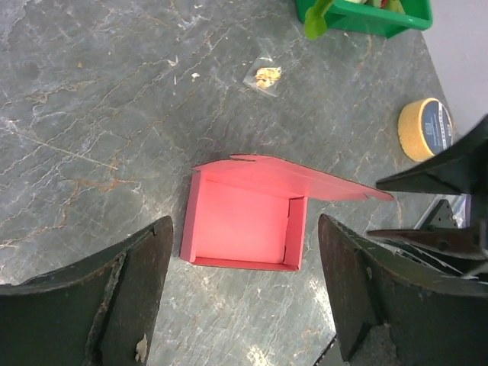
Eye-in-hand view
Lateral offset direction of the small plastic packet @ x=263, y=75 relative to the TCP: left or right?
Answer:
right
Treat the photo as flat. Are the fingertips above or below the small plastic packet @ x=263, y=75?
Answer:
below
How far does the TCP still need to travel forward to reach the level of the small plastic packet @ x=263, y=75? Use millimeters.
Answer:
232
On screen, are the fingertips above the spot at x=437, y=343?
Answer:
yes
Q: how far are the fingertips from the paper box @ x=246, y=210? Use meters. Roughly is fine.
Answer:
0.17
